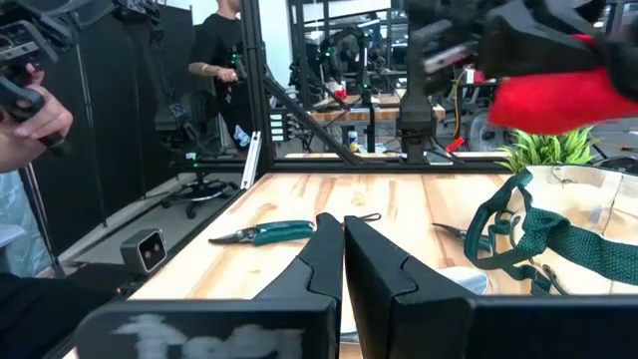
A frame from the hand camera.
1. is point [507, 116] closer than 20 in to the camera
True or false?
true
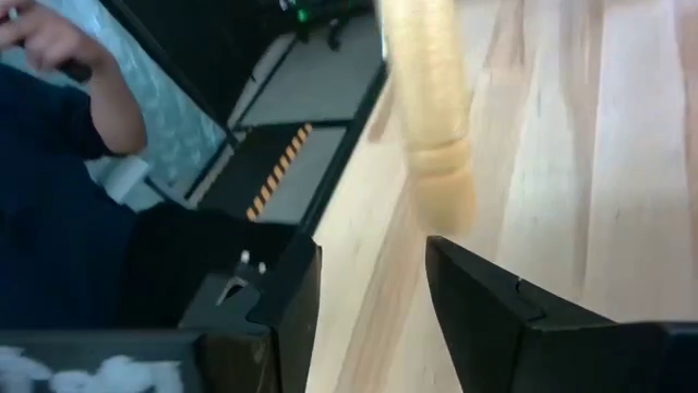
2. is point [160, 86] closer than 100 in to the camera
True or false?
true
